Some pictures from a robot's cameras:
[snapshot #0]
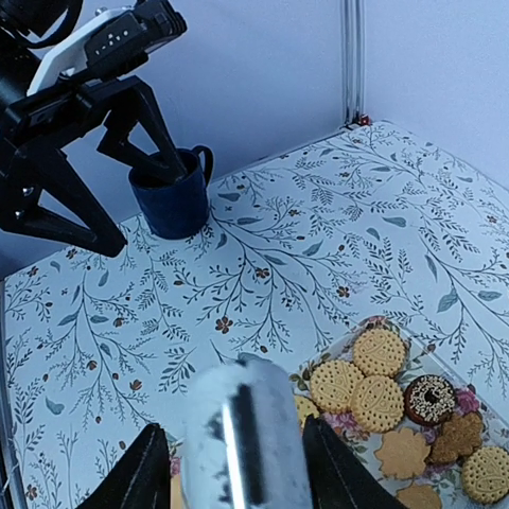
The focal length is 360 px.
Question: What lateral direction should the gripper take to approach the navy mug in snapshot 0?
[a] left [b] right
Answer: a

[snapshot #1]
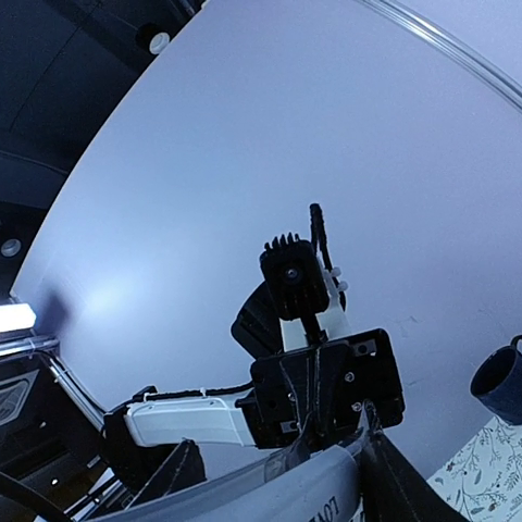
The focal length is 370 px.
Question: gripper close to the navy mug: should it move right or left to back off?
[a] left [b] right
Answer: a

